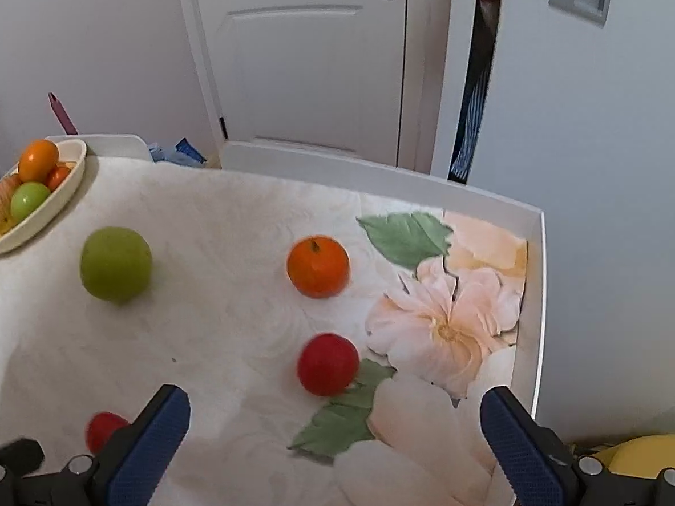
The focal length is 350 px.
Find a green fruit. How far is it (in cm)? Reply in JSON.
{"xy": [114, 255], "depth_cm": 19.6}
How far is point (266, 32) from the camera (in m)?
0.930
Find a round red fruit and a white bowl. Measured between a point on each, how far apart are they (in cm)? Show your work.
Round red fruit: pixel (330, 359), depth ≈ 17.0 cm
White bowl: pixel (73, 150), depth ≈ 34.5 cm
Difference in the image plane ≈ 40.8 cm
Depth difference = 34.5 − 17.0 = 17.5 cm
Distance = √(difference in the image plane² + depth difference²) = √(40.8² + 17.5²) = 44.4 cm
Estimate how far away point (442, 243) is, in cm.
23.7
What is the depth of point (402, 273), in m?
0.229
